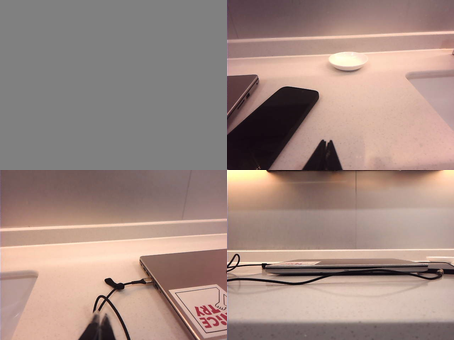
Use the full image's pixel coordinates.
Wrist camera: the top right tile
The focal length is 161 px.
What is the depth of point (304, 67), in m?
0.424
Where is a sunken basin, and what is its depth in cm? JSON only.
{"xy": [436, 92], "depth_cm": 31.9}
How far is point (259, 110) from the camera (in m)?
0.258
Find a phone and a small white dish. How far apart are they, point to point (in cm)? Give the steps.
Phone: at (273, 120), depth ≈ 23.7 cm
Small white dish: at (348, 60), depth ≈ 44.1 cm
Difference in the image plane ≈ 16.8 cm
Depth difference = 44.1 - 23.7 = 20.4 cm
Distance = √(difference in the image plane² + depth difference²) = √(16.8² + 20.4²) = 26.4 cm
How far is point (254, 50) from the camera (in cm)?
47.9
